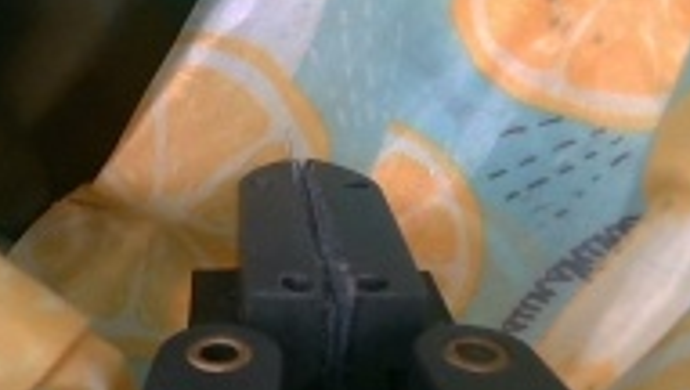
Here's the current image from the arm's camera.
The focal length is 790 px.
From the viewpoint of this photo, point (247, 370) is seventy millimetres away.
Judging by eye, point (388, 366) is eighty-one millimetres from the camera.
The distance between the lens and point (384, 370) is eighty-one millimetres.
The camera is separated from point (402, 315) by eighty millimetres.
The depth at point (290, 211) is ninety-five millimetres.
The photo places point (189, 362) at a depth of seventy-one millimetres.
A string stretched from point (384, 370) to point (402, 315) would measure six millimetres.
